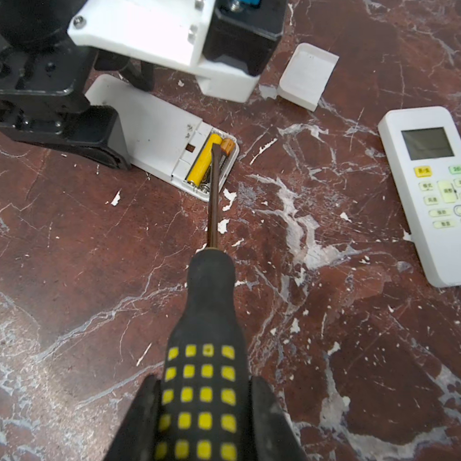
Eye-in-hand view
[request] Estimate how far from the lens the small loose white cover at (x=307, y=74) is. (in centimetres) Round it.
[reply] 27 centimetres
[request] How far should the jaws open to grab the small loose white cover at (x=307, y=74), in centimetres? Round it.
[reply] 4 centimetres
